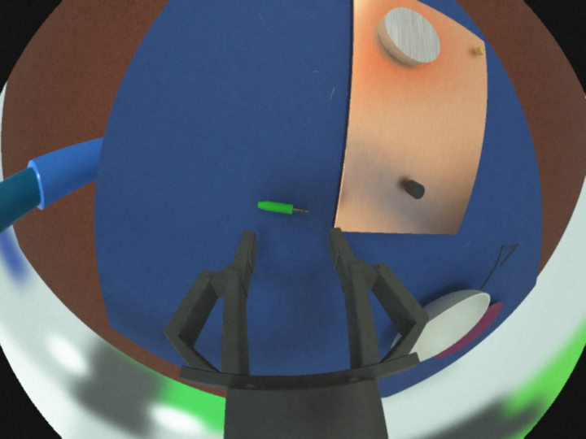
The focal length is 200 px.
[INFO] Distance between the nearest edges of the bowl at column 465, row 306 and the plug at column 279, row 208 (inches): 7.7 inches
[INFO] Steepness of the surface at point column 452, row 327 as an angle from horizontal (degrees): 45°
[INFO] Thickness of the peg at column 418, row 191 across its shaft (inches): 0.5 inches
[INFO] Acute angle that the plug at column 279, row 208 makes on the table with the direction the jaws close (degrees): 11°
